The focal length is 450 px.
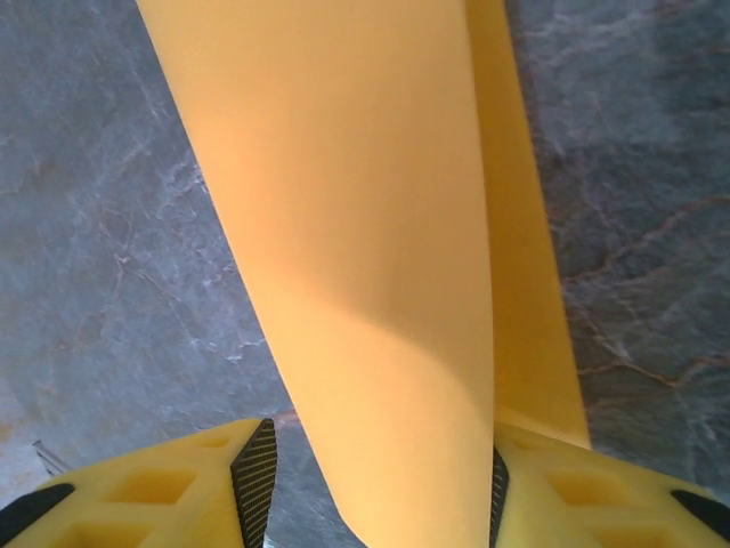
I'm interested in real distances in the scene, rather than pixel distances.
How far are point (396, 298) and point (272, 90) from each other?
0.057m

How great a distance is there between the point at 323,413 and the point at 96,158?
0.132 metres

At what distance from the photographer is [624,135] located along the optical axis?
69 millimetres

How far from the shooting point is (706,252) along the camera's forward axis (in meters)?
0.068

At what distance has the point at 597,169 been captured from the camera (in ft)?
0.239

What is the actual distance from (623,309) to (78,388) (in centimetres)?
37.6

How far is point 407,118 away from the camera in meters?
0.088

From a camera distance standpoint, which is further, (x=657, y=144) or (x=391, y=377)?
(x=391, y=377)

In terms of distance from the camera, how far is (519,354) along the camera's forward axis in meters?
0.095

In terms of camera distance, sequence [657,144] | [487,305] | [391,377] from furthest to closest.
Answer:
[391,377] → [487,305] → [657,144]

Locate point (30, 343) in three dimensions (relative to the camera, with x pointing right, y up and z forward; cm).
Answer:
(-28.3, -6.1, 36.8)

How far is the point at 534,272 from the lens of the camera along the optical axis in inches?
3.38

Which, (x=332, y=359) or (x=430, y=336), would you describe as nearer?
(x=430, y=336)

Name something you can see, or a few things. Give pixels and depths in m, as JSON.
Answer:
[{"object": "paper", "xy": [365, 228], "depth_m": 0.105}]

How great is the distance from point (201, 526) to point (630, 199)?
0.079 m

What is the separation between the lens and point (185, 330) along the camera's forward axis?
7.29 inches

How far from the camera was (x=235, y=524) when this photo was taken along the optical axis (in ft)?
0.229

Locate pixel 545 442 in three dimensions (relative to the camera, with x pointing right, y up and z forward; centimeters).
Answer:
(3.1, -3.0, 7.7)
